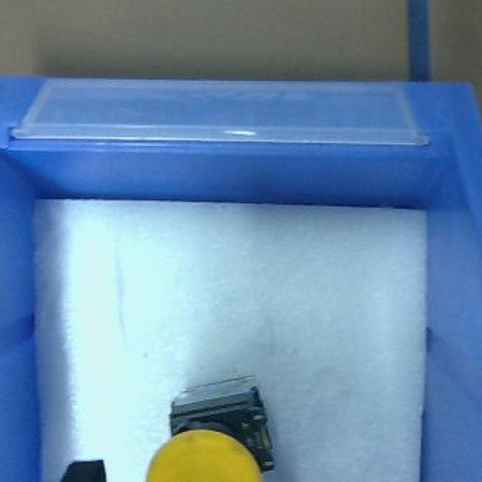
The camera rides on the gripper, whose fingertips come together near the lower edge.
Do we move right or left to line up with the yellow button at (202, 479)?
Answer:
left
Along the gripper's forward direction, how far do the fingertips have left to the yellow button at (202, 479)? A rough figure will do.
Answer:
2in
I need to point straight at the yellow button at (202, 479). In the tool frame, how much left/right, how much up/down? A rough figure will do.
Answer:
left: 1in, down: 1in
